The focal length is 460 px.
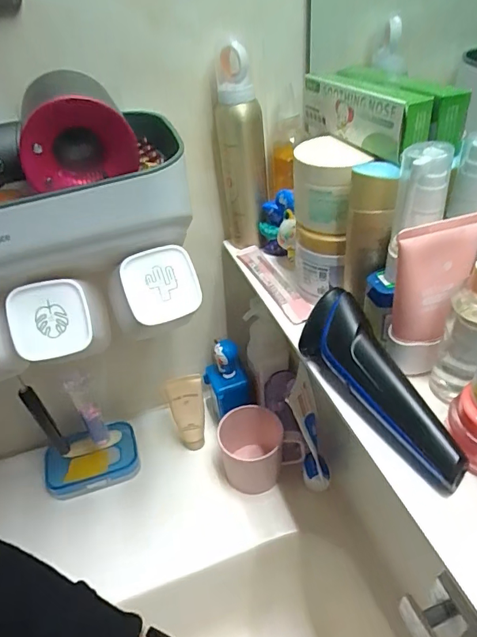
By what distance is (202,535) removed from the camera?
22.79 inches

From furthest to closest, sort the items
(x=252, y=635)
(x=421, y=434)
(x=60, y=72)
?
(x=252, y=635), (x=60, y=72), (x=421, y=434)

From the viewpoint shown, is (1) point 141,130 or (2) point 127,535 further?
(2) point 127,535

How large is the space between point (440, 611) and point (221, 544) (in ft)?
0.981

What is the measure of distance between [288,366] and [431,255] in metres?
0.293

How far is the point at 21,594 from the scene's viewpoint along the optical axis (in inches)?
12.09

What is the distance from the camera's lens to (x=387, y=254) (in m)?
0.337

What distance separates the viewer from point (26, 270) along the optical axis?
340mm

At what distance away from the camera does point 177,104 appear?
44.2 centimetres

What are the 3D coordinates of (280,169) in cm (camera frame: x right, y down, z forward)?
(4.5, -16.1, 49.5)

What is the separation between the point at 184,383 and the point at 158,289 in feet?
0.680

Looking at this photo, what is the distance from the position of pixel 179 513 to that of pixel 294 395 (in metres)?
0.258

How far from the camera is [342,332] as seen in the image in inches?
12.84

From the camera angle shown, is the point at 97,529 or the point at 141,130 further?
the point at 97,529

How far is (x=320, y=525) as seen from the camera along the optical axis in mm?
547

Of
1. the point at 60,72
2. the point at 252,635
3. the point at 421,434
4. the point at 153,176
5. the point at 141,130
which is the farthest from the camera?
the point at 252,635

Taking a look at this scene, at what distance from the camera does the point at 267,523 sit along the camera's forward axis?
1.875 ft

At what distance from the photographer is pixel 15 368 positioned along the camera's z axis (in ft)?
1.296

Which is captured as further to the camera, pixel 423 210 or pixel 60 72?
pixel 60 72

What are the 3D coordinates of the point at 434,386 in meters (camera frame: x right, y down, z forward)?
(0.144, 0.050, 0.337)

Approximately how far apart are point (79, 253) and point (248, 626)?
1.531 ft

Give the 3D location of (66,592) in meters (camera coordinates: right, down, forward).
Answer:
(-0.124, 0.198, 0.332)

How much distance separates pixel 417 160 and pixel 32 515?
56.8 centimetres
